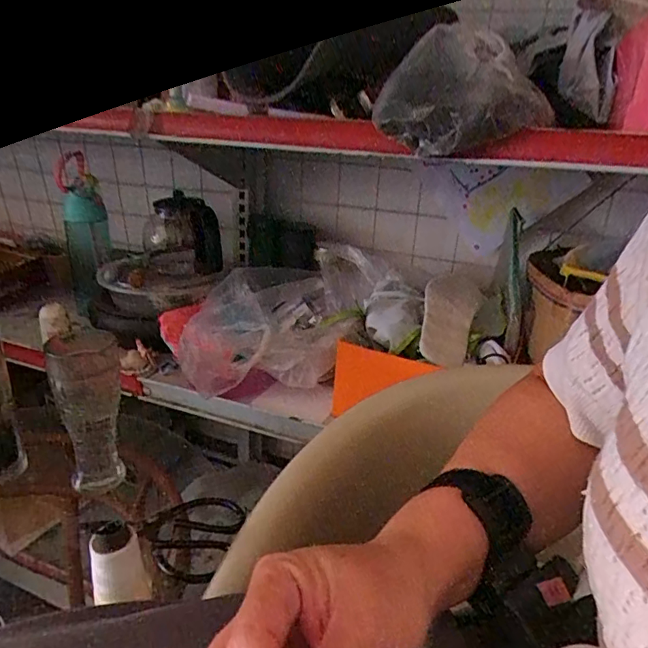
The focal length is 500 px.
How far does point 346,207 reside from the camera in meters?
0.930

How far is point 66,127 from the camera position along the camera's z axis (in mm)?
694

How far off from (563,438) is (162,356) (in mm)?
651

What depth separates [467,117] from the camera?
0.504 m

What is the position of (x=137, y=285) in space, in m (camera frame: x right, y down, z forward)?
(-0.303, -0.062, 0.811)

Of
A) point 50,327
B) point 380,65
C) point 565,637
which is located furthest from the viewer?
point 50,327

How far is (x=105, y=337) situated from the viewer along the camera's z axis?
2.704 ft

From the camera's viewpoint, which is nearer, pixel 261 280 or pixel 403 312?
pixel 403 312

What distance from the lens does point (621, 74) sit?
21.64 inches

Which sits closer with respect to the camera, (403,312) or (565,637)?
(565,637)

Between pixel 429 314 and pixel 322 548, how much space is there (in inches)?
19.92

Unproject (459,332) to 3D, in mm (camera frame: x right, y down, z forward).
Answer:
(192, 12, 711)

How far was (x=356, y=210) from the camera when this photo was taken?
3.084ft

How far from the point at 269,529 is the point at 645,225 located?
0.379 m

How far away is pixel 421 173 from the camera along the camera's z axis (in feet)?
2.736

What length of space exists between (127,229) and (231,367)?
722 millimetres

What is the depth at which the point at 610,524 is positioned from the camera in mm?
193

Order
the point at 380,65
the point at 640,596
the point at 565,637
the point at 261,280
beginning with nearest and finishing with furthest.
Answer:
1. the point at 640,596
2. the point at 565,637
3. the point at 380,65
4. the point at 261,280

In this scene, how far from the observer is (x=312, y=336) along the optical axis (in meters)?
0.683

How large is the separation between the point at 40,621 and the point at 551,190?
0.824m

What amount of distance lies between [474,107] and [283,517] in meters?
0.442

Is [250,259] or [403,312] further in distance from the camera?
[250,259]

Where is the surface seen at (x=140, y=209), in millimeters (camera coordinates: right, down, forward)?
(-405, -253, 1103)
